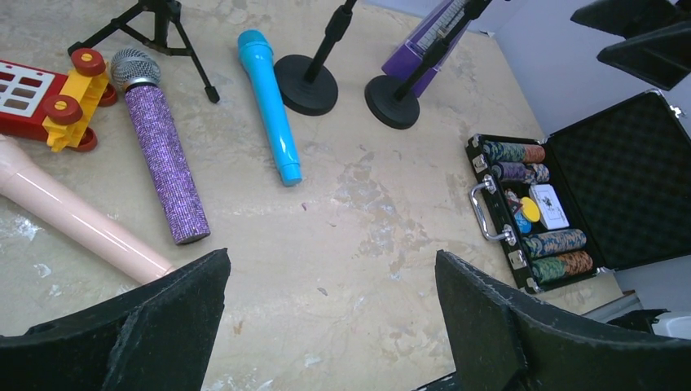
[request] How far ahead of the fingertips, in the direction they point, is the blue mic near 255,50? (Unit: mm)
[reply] approximately 395 millimetres
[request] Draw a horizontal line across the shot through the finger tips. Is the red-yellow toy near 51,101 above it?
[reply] yes
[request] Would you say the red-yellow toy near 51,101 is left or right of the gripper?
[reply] left
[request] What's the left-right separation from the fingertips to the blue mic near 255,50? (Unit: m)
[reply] left 0.123 metres
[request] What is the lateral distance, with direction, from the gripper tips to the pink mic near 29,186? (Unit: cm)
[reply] left 27.6 centimetres
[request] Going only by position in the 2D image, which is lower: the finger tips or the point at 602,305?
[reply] the point at 602,305
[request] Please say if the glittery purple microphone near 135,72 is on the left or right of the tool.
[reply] left
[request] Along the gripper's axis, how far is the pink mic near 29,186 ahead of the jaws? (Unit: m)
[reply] approximately 0.132 metres
